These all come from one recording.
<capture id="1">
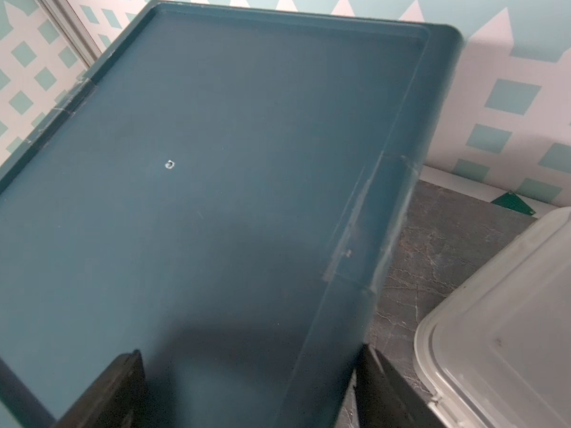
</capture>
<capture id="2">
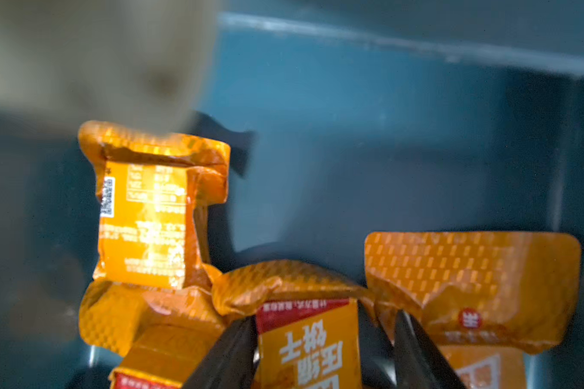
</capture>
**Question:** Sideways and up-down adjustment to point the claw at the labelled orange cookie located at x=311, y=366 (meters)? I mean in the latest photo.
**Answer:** left 0.003, down 0.003

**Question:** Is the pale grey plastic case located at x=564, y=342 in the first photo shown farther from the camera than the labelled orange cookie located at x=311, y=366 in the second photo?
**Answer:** yep

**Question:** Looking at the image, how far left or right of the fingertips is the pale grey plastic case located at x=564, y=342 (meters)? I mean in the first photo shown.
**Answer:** right 0.149

